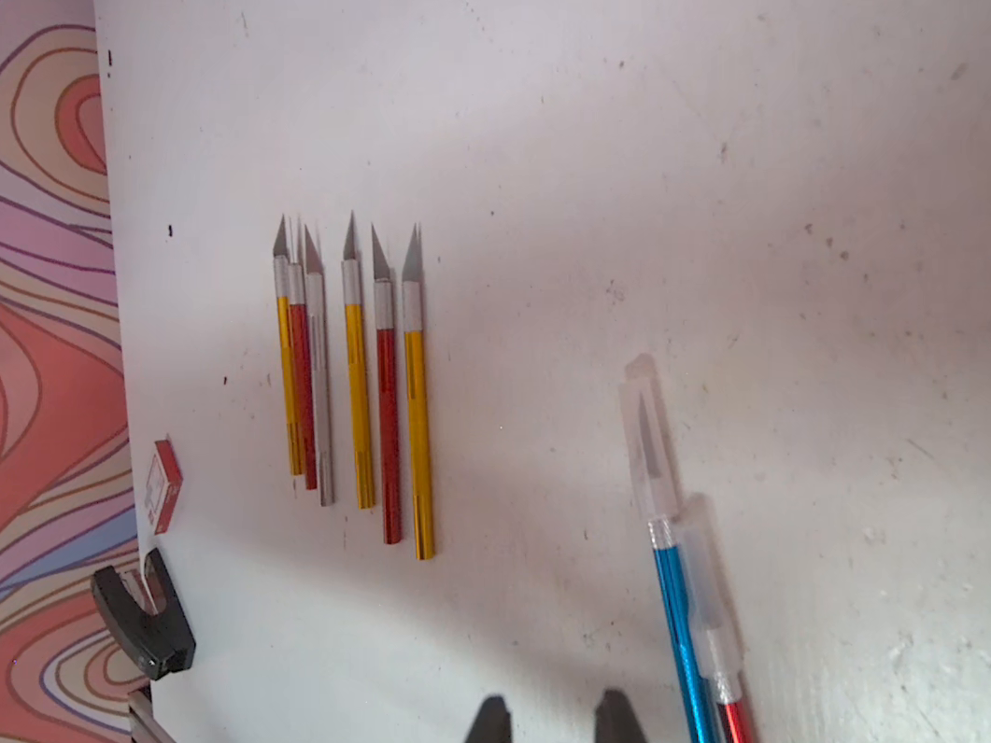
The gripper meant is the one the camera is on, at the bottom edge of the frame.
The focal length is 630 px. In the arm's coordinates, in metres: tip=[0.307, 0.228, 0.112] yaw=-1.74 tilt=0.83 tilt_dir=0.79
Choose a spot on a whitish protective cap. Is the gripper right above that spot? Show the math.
Whitish protective cap: pixel (654, 482)
Where the gripper would land: (808, 565)
Error right in the image ≈ -0.044 m
Error up in the image ≈ 0.016 m
Image right, in the arm's axes = (cos(yaw), sin(yaw)) = (cos(-1.74), sin(-1.74)) = (-0.168, -0.986)
Image up, in the arm's axes = (-sin(yaw), cos(yaw)) = (0.986, -0.168)
Move = error right × image right + error up × image up = -0.044 × (-0.168, -0.986) + 0.016 × (0.986, -0.168) = (0.023, 0.041) m
Target = tip + move = (0.307, 0.228) + (0.023, 0.041) = (0.330, 0.269) m
Distance to move = √(0.023² + 0.041²) = 0.047 m
Lined up (within 0.02 m)? 0.047 ≥ 0.02, so no
